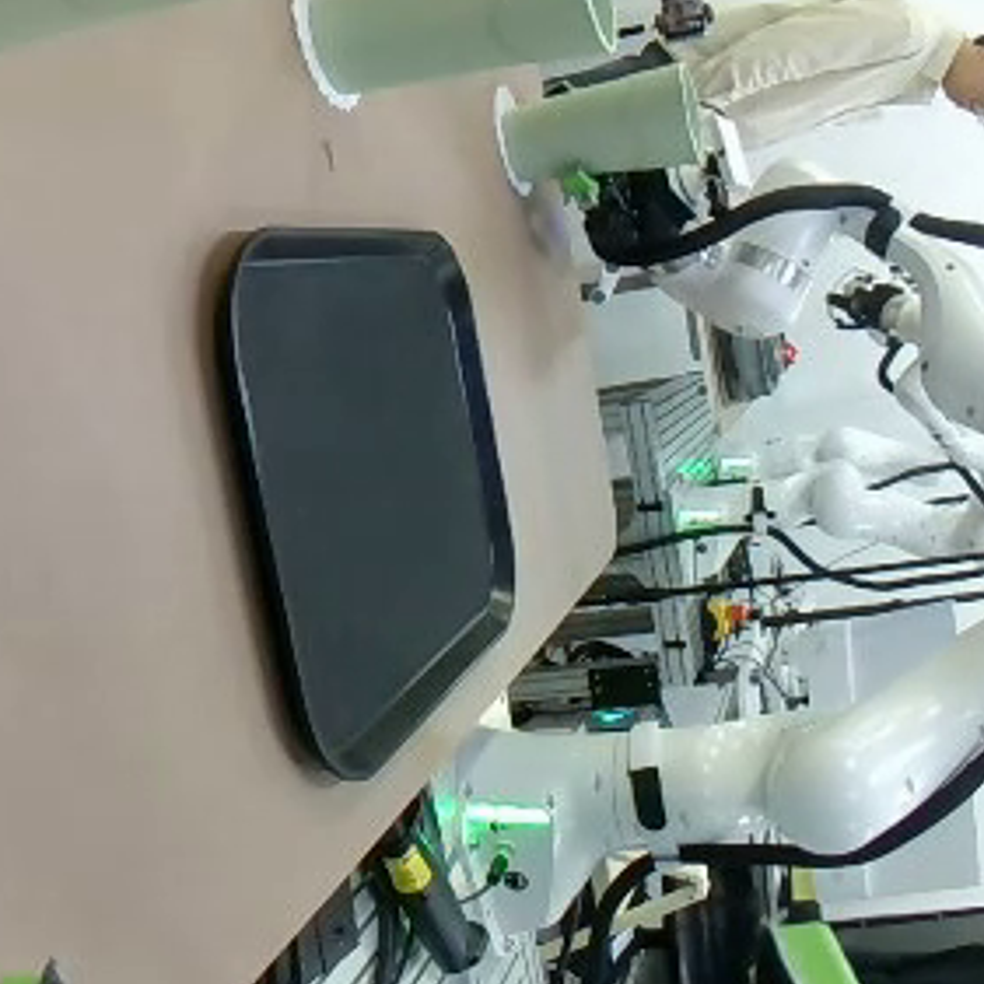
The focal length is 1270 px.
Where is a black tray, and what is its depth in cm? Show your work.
Position in the image: (348, 330)
Edges: (328, 233), (416, 730)
Size in the image = √((416 - 328)² + (730 - 233)²) = 505 px
Actual size ≈ 28.2 cm
Distance = focal length × actual size / size in the image = 1270 × 28.2 / 505 = 70.9 cm
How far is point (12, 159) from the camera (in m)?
0.419
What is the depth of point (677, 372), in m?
2.559
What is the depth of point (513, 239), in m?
1.150
